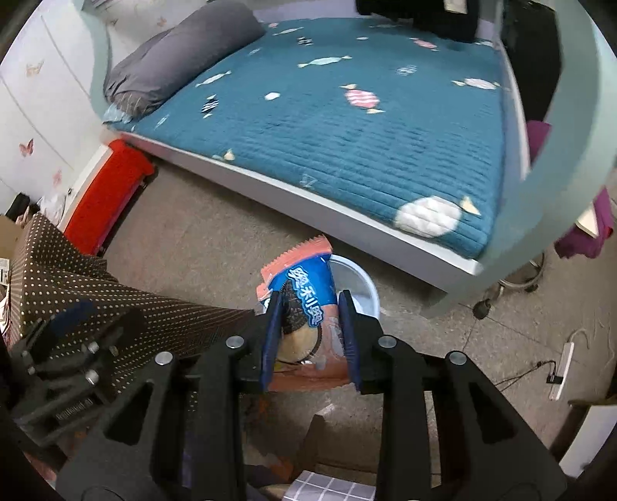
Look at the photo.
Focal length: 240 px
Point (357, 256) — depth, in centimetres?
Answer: The camera is 78.4 centimetres from point (357, 256).
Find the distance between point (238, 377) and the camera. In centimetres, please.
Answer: That's 6.3 centimetres.
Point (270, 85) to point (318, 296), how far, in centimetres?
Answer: roughly 72.7 centimetres
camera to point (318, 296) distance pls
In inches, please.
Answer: Point (318, 296) sits about 4.5 inches away.
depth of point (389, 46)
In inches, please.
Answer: It's roughly 24.9 inches from the lens.
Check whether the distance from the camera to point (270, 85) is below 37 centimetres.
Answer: Nope.
